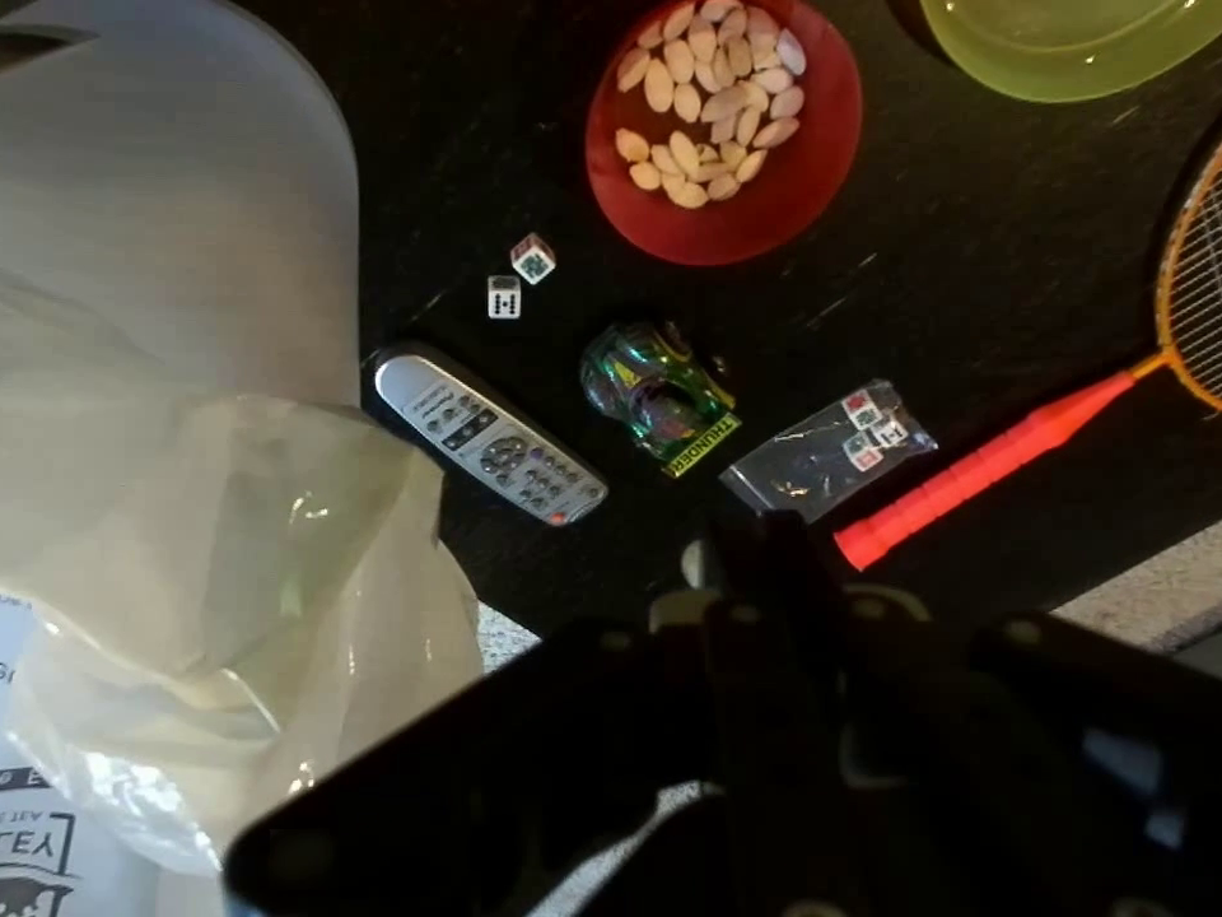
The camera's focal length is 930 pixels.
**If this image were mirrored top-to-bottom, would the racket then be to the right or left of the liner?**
right

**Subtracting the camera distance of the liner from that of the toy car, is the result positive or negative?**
positive

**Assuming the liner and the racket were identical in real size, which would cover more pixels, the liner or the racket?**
the liner

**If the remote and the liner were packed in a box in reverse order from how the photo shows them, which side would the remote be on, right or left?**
left

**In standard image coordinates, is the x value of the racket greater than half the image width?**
yes

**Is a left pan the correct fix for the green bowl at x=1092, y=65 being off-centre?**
no

